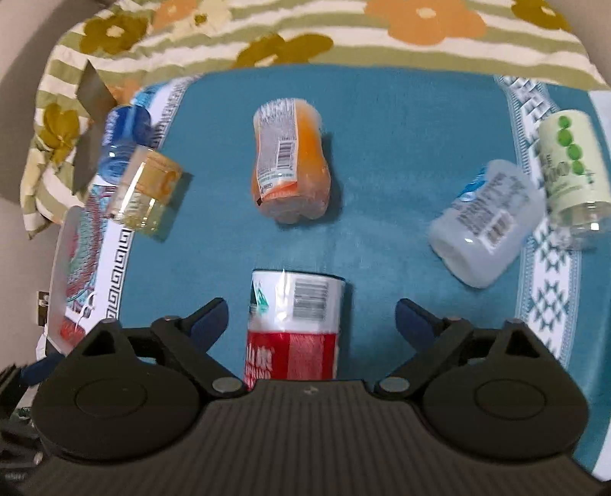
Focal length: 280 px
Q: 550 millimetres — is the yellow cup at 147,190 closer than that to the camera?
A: Yes
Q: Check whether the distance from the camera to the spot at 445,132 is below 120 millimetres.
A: No
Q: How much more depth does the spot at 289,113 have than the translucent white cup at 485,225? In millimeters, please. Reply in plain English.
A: The spot at 289,113 sits 53 millimetres further back.
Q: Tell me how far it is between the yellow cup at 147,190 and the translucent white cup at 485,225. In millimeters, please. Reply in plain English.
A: Just about 271 millimetres.
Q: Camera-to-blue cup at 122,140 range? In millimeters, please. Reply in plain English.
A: Looks like 253 millimetres.
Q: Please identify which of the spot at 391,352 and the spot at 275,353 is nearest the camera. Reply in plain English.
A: That's the spot at 275,353.
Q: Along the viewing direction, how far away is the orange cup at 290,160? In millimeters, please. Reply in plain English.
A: I'd say 185 millimetres.
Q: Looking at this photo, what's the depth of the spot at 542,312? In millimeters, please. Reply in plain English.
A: The depth is 168 millimetres.
